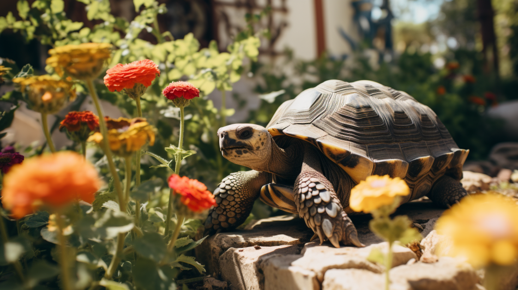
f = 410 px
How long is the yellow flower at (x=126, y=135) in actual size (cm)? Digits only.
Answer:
5
